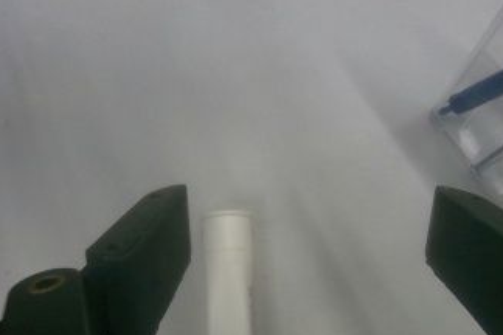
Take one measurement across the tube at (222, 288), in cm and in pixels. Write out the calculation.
Actual span ≈ 2.0 cm
Endpoints: (207, 288), (250, 288)
Apparent span = 250 − 207 = 43 px
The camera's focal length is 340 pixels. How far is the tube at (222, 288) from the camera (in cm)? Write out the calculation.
Depth = focal length × actual span / apparent span = 340 × 2.0 / 43 = 15.8 cm
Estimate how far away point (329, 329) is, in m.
0.17
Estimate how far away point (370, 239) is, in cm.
17.8
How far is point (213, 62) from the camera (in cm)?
22.0
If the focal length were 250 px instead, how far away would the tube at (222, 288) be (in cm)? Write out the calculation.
Depth = focal length × actual span / apparent span = 250 × 2.0 / 43 = 11.6 cm
